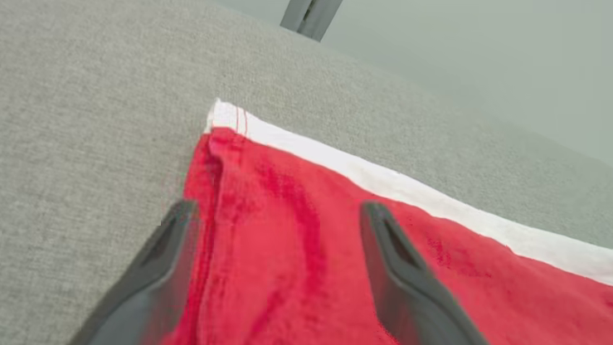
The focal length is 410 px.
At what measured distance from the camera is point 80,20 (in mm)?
235

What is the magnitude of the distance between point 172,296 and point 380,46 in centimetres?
71.3

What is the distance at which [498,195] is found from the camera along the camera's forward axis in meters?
0.316

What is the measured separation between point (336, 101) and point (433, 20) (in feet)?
1.622

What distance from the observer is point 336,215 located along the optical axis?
0.647ft

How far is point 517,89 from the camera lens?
836 mm

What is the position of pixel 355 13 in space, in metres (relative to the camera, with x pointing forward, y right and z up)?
(0.684, 0.080, 0.260)

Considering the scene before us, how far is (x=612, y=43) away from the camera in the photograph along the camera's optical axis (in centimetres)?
78.9

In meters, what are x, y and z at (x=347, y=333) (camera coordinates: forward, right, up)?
(0.164, 0.017, -0.066)

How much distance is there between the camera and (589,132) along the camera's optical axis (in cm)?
94.6

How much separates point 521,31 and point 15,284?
83.3 cm

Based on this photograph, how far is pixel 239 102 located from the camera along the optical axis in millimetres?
246

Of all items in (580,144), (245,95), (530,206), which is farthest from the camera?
(580,144)

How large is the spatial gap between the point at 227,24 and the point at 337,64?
0.100 m

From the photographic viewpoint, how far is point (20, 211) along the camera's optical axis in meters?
0.141

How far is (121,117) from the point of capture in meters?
0.194

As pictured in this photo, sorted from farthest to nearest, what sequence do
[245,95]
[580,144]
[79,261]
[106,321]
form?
[580,144], [245,95], [79,261], [106,321]

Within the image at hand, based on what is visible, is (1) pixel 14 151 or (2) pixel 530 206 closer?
(1) pixel 14 151

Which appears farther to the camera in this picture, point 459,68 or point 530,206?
point 459,68

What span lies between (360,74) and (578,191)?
24.2 centimetres

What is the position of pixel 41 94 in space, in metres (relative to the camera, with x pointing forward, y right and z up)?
(0.181, -0.126, 0.037)

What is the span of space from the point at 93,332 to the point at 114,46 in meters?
0.210

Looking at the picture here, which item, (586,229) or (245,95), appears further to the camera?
(586,229)
